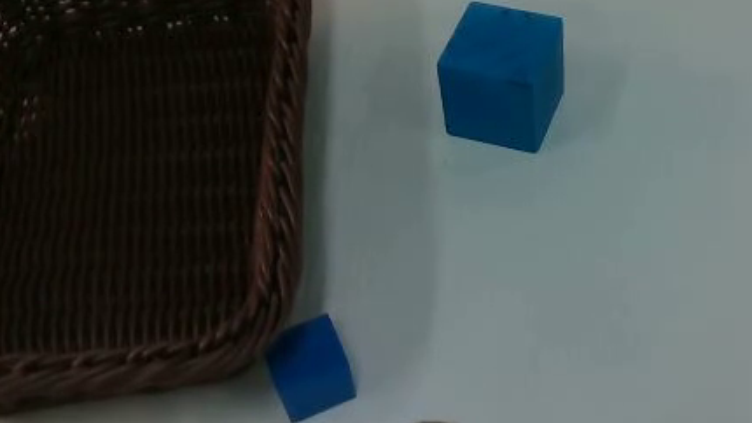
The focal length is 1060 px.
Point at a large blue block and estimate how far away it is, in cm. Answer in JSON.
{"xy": [502, 76], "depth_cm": 49.5}
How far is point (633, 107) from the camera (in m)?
0.548
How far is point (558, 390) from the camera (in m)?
0.440
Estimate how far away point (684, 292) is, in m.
0.470
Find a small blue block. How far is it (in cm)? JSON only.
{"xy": [312, 367], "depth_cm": 42.4}
